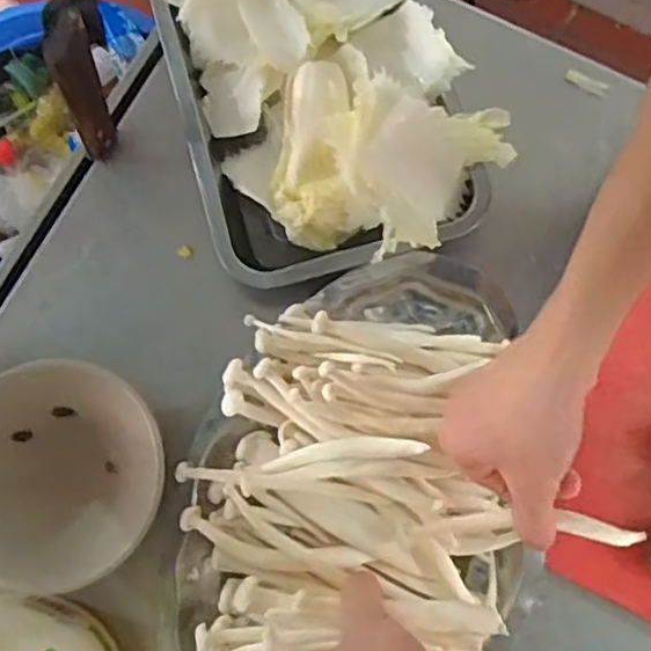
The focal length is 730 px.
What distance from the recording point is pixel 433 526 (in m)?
0.474

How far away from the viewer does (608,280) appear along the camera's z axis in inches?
14.45

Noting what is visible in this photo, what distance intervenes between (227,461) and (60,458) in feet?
0.402

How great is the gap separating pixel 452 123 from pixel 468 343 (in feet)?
0.521

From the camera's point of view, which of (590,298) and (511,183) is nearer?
(590,298)

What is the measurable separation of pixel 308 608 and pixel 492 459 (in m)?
0.148

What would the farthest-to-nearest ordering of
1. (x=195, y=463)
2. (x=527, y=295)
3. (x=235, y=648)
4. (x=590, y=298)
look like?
(x=527, y=295) → (x=195, y=463) → (x=235, y=648) → (x=590, y=298)

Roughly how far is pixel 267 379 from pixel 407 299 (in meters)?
0.118

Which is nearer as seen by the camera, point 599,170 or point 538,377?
point 538,377

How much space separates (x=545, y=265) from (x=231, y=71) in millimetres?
293

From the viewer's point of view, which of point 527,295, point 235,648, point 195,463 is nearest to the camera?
point 235,648

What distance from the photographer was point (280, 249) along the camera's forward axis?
580 millimetres

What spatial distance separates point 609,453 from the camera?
0.524 meters

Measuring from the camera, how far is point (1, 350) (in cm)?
56.5

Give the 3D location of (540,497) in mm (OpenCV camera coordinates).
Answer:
(119, 95, 414)

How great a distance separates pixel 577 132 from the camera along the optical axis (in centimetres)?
58.7

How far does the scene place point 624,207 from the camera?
0.367m

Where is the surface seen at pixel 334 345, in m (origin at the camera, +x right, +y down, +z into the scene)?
(0.006, 0.013, 0.495)

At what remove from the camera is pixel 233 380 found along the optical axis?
0.496m

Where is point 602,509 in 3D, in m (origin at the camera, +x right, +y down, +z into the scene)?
(0.194, 0.128, 0.523)

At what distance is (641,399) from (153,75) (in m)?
0.459

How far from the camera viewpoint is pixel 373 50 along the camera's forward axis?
0.585 m

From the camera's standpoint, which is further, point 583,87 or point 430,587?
point 583,87
